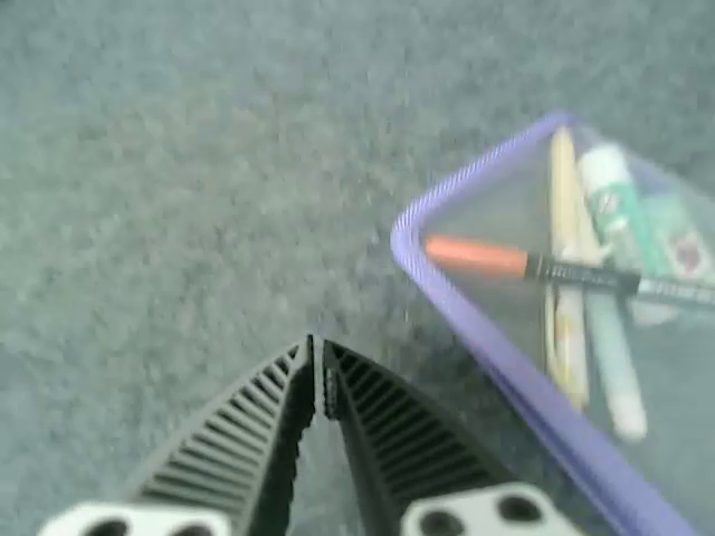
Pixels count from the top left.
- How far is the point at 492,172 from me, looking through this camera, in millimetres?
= 256
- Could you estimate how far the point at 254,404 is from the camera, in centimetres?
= 10.4
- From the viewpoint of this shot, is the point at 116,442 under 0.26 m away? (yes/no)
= Yes
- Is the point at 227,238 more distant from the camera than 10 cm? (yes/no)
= Yes
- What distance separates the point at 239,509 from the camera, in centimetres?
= 7.8
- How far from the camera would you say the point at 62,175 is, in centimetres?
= 27.8
